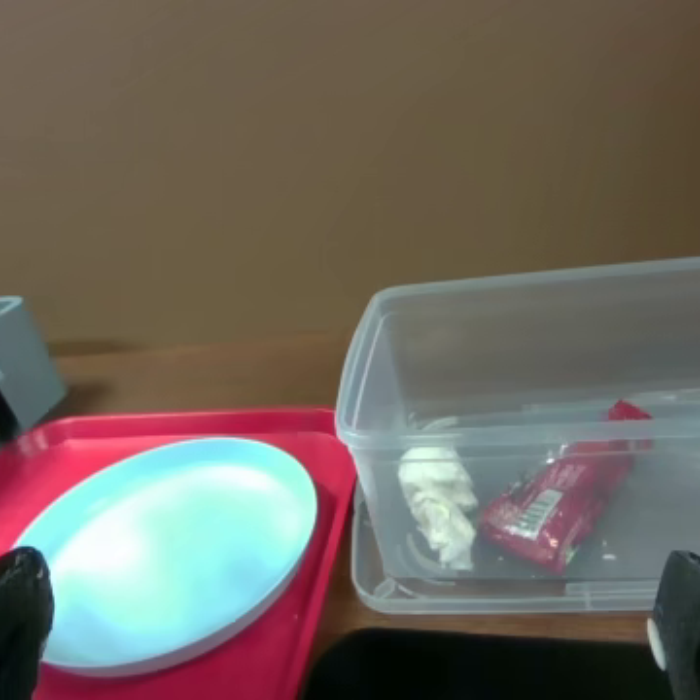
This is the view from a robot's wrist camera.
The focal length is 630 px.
Along the gripper's pointing direction, would the plate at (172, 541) lie beyond a 50 centimeters advance? Yes or no? -> no
How far ahead of the fingertips is the red snack wrapper, measured along the gripper's pointing direction? -> 15.8 centimeters forward.
